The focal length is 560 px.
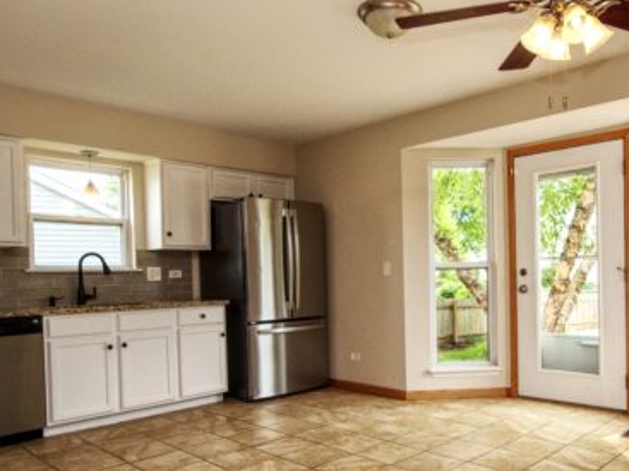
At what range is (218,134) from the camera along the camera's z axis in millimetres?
5428

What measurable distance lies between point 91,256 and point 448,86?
3136 millimetres

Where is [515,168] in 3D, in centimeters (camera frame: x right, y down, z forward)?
(168, -55, 452)

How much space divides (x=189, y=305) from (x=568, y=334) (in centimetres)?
309

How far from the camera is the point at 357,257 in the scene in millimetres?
5200

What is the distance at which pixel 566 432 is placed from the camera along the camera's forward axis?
339cm

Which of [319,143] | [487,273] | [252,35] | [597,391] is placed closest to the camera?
[252,35]

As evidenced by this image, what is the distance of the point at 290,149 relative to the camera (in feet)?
19.5

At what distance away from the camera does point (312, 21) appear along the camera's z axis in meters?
3.12

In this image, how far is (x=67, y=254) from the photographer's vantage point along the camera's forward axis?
15.6 feet

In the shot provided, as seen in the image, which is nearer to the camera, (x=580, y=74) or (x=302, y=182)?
(x=580, y=74)

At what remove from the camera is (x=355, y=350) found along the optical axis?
16.9ft

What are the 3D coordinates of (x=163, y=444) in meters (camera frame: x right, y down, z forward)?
(-0.97, 1.38, 3.68)

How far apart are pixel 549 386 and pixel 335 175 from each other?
9.09ft

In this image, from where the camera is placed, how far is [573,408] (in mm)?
3958

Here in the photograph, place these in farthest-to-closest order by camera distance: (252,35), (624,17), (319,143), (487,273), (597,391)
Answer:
(319,143) → (487,273) → (597,391) → (252,35) → (624,17)

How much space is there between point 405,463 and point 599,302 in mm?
2061

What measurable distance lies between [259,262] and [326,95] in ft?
5.01

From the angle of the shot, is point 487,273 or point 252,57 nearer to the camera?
point 252,57

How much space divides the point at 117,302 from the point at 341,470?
8.87 feet

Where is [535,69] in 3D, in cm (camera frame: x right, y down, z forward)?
(148, -109, 365)

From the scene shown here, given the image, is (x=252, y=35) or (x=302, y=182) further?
(x=302, y=182)

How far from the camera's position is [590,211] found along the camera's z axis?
160 inches
